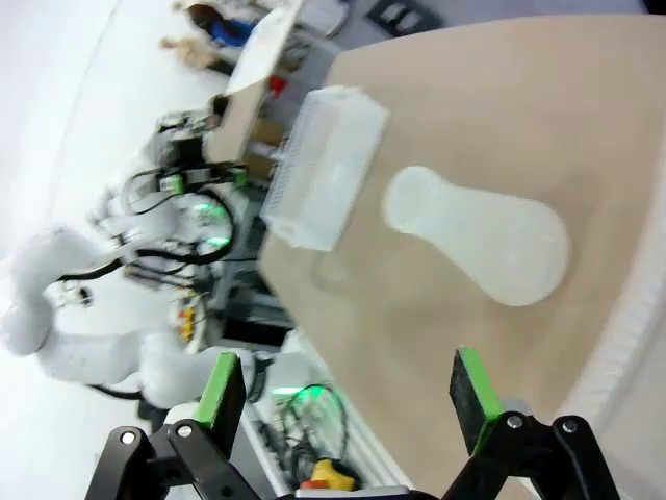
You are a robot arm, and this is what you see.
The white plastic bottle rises 172 millimeters from the work surface.
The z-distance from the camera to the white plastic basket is 585 millimeters.
